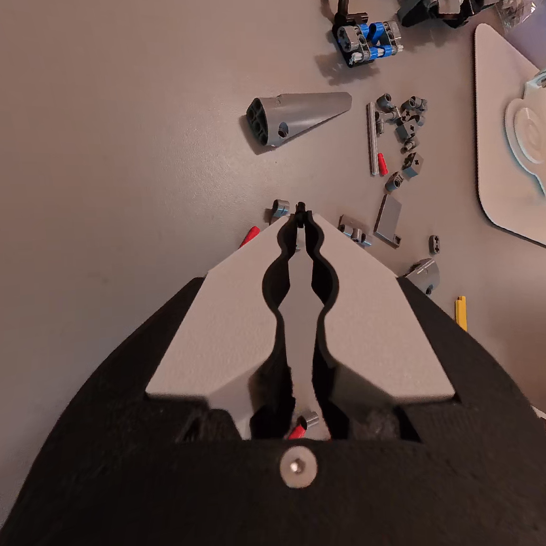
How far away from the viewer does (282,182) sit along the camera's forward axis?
18.7cm

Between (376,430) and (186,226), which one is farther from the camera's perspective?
(186,226)

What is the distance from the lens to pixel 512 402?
6.1 cm

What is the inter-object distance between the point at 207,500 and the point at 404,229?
0.218 meters

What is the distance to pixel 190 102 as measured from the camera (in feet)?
0.548

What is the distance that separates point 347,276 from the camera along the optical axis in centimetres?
9.4

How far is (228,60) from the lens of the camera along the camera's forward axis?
17.8 centimetres

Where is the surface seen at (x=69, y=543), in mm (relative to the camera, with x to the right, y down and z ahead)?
(-26, 35, 48)

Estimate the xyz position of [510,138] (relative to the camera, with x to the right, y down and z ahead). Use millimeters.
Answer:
(243, -138, 291)

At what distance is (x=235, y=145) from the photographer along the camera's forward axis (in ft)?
0.577

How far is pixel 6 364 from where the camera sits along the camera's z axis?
0.132m

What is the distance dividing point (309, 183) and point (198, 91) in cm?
8.1

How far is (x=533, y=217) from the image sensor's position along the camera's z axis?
303 millimetres

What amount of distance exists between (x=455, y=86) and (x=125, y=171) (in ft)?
0.979

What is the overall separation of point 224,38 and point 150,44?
0.043 m

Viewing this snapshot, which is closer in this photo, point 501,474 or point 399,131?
point 501,474

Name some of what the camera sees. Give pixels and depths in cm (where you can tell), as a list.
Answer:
- thin grey axle (373, 139): 21.5 cm
- small black pin (300, 207)
- flat grey plate (388, 221): 21.7 cm
- table (86, 73): 14.8 cm
